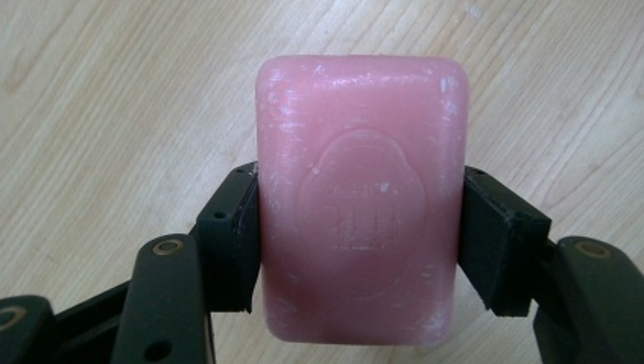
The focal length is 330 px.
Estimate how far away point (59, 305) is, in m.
0.16
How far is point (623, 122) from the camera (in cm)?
13.7
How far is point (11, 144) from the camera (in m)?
0.15
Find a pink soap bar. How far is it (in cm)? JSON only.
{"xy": [363, 116], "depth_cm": 7.4}
